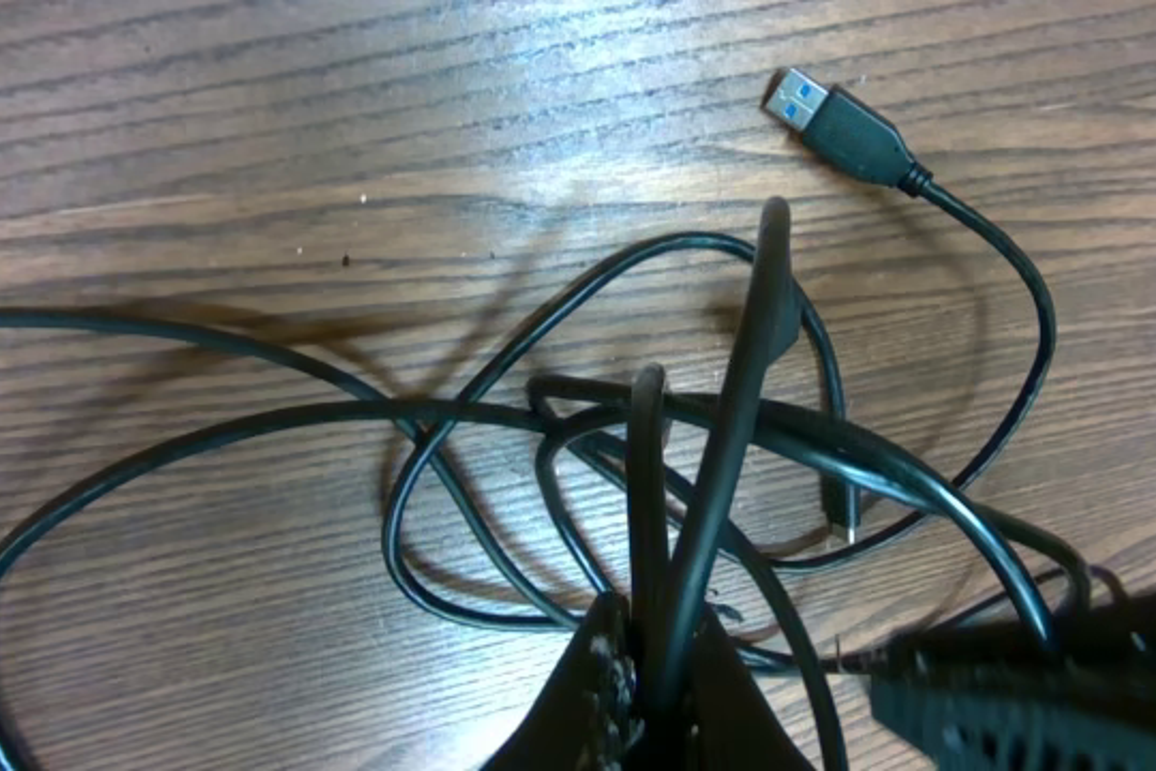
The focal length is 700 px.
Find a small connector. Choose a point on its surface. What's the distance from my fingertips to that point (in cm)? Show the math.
Where the fingertips would meet: at (660, 633), depth: about 9.5 cm
Small connector: at (844, 129), depth: about 18.5 cm
Ahead = object depth - fingertip depth = 18.5 - 9.5 = 9.0 cm
Right of the fingertips: about 4.8 cm
Down from the fingertips: about -10.2 cm
Total distance = sqrt(ahead^2 + right^2 + down^2) = sqrt(9.0^2 + 4.8^2 + (-10.2)^2) = 14.4 cm
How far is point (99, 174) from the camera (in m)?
0.149
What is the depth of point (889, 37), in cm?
19.0
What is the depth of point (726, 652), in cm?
7.5
